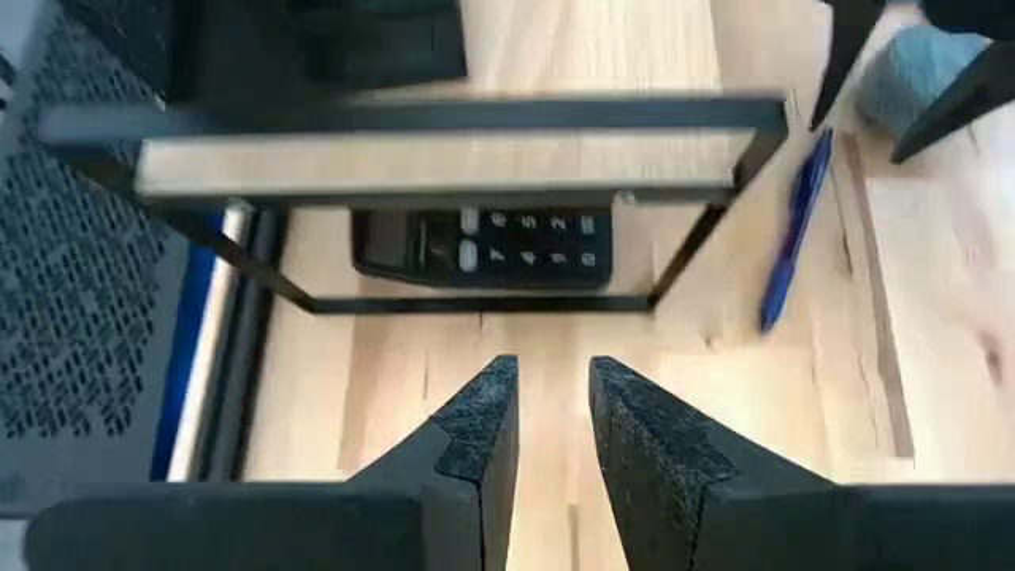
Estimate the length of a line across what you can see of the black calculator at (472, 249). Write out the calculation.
Real span ≈ 14.2 cm
Edge pixels: (352, 249), (611, 249)
Span in the image = 611 - 352 = 259 px
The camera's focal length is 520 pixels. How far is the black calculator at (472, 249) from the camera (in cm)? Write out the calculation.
Distance from the camera = focal length × real span / span in the image = 520 × 14.2 / 259 = 28.5 cm
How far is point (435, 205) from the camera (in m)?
0.172
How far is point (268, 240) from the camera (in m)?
0.309
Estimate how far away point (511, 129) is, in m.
0.133
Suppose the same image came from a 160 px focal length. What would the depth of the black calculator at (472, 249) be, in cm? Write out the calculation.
Distance from the camera = focal length × real span / span in the image = 160 × 14.2 / 259 = 8.8 cm
